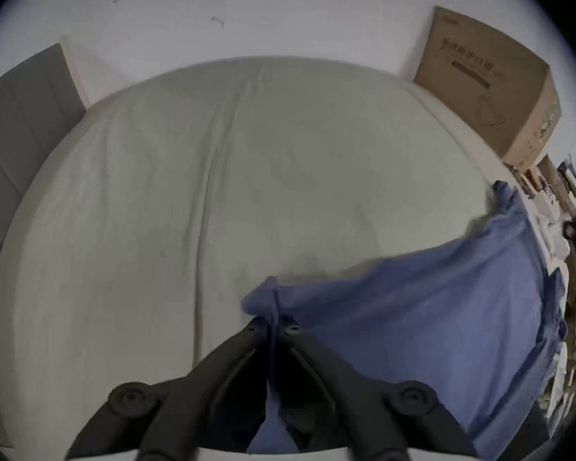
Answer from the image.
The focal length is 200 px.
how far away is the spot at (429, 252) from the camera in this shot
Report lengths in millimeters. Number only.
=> 168
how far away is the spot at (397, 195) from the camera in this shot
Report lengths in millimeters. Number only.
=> 201
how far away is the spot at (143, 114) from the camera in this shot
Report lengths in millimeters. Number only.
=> 283
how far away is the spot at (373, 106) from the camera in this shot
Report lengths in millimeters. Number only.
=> 335
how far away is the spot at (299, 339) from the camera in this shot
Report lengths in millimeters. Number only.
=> 80
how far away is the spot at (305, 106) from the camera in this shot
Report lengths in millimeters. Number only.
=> 292
